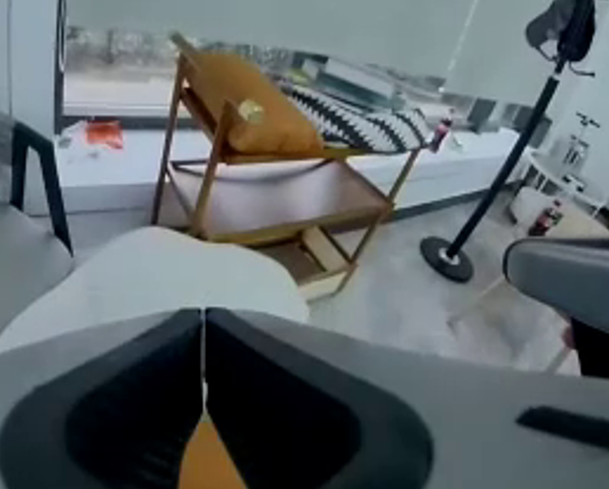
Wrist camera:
The depth of the spot at (461, 237) is 1.74 m.
The depth of the spot at (423, 317) is 1.52 m.
The depth of the spot at (100, 119) is 0.92 m.
The depth of the spot at (192, 67) is 0.61 m.
The depth of the spot at (46, 15) is 0.44 m.
The depth of the spot at (494, 60) is 1.81 m.
Relative to the camera, the spot at (449, 12) sits at a depth of 1.35 m.
